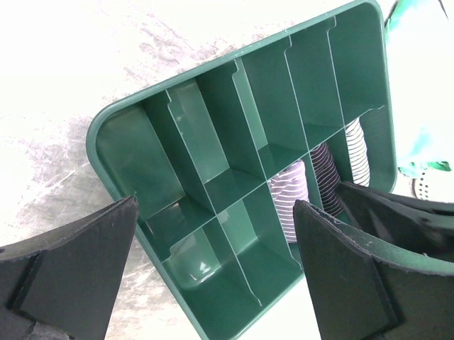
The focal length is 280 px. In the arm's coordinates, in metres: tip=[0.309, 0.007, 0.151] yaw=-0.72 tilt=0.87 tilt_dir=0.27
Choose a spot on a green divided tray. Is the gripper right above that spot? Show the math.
Green divided tray: at (194, 144)
Going straight down, the gripper lands at: (140, 167)
Offset right in the picture ≈ 0.057 m
Offset up in the picture ≈ 0.019 m
Picture right, in the arm's axes = (cos(yaw), sin(yaw)) = (cos(-0.72), sin(-0.72)) = (0.752, -0.659)
Picture up, in the arm's axes = (-sin(yaw), cos(yaw)) = (0.659, 0.752)
Move = offset right × picture right + offset up × picture up = 0.057 × (0.752, -0.659) + 0.019 × (0.659, 0.752) = (0.055, -0.023) m
New position = tip + move = (0.309, 0.007) + (0.055, -0.023) = (0.364, -0.016) m
Length of the move = √(0.055² + (-0.023)²) = 0.060 m
Lined up (within 0.02 m)? 0.060 ≥ 0.02, so no
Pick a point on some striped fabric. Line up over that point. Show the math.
Striped fabric: at (289, 184)
Going straight down, the gripper lands at: (140, 167)
Offset right in the picture ≈ 0.134 m
Offset up in the picture ≈ -0.021 m
Picture right, in the arm's axes = (cos(yaw), sin(yaw)) = (cos(-0.72), sin(-0.72)) = (0.752, -0.659)
Picture up, in the arm's axes = (-sin(yaw), cos(yaw)) = (0.659, 0.752)
Move = offset right × picture right + offset up × picture up = 0.134 × (0.752, -0.659) + (-0.021) × (0.659, 0.752) = (0.087, -0.104) m
New position = tip + move = (0.309, 0.007) + (0.087, -0.104) = (0.396, -0.097) m
Length of the move = √(0.087² + (-0.104)²) = 0.136 m
Already lined up (within 0.02 m)? 0.136 ≥ 0.02, so no
